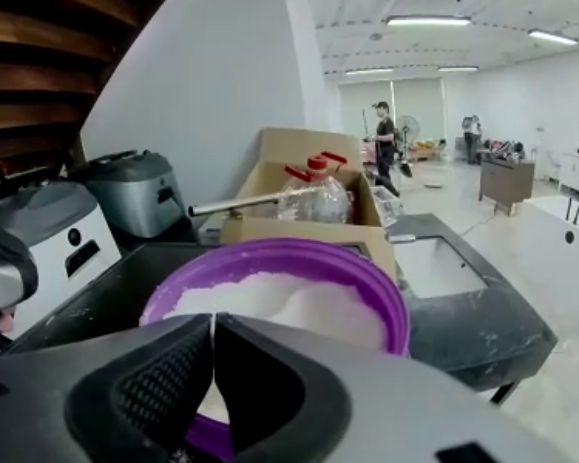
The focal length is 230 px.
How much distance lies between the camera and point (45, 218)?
37.8 cm

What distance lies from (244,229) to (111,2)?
4.661 ft

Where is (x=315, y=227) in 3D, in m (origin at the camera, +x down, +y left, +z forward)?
(-0.011, -0.080, 0.738)

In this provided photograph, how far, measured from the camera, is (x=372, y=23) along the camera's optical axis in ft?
9.013

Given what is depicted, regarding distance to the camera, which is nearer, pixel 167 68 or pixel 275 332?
pixel 275 332

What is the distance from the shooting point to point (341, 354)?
8.3cm

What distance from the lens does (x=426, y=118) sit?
5.510 metres

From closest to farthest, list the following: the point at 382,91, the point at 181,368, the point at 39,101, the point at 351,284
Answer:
the point at 181,368 → the point at 351,284 → the point at 39,101 → the point at 382,91

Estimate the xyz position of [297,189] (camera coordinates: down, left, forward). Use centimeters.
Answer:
(-14.3, -2.9, 80.5)

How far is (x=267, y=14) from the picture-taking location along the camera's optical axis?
39.98 inches

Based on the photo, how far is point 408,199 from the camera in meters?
4.170

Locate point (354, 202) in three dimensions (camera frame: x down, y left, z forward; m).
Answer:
(-0.136, -0.324, 1.195)

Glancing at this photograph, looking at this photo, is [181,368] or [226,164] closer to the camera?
[181,368]

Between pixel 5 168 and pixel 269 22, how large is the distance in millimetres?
1933

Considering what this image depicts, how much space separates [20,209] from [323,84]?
214.2 cm

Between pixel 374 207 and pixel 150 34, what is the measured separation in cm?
158.9

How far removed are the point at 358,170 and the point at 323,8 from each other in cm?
258.0

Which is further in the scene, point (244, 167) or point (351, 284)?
point (244, 167)

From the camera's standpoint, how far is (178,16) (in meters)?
0.938

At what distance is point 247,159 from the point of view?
139.6 cm

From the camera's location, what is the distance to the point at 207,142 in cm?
132.8

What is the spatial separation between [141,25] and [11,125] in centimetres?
102.7

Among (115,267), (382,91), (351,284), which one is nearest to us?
(351,284)
